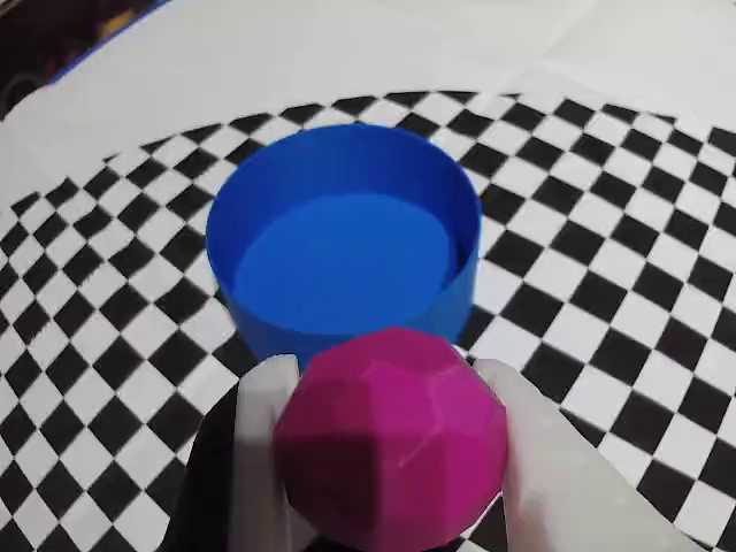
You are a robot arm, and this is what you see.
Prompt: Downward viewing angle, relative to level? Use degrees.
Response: 53 degrees

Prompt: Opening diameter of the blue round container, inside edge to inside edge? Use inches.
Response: 4 inches

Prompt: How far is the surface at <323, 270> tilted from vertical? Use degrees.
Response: 89 degrees

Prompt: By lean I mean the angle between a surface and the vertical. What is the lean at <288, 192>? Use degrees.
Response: 2 degrees

